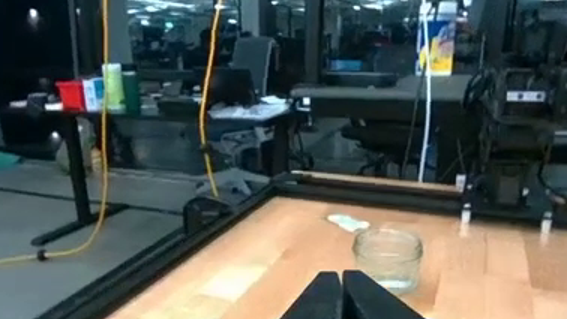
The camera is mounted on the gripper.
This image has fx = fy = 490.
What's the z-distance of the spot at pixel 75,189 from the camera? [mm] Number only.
3143
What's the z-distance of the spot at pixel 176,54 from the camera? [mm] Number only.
3969
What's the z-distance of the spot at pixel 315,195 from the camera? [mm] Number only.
806
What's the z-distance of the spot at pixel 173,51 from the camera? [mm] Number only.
3975
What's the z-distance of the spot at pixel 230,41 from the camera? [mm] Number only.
3849
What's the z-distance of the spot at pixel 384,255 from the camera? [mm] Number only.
482
